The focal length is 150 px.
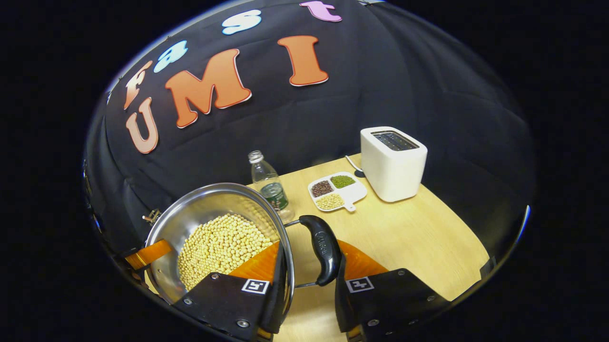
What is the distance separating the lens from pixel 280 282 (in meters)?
0.068

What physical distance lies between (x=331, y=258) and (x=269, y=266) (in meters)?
0.050

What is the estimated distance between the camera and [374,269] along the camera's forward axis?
7.4cm

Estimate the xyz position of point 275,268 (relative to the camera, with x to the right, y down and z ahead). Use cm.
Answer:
(-2.2, 7.1, 8.5)

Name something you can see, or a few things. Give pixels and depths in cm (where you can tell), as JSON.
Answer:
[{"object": "wooden table", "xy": [418, 237]}, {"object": "water bottle", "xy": [268, 185]}, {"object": "pot", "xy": [209, 200], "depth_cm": 20.4}, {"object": "white toaster", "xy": [392, 162]}]

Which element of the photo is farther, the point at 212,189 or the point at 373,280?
the point at 212,189

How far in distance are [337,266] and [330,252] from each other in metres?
0.015

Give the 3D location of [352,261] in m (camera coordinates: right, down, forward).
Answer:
(0.038, 0.071, 0.092)

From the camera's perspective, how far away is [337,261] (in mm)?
97

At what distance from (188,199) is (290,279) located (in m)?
0.229

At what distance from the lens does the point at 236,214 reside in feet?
0.702

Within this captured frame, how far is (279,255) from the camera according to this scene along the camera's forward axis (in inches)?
4.10

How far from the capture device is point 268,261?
3.75 inches

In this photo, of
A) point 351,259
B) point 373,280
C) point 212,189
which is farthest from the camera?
point 212,189

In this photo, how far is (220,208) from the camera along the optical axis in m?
0.213

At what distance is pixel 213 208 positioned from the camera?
211 mm

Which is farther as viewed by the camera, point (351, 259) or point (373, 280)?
point (351, 259)

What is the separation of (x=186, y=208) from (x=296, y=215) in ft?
0.881
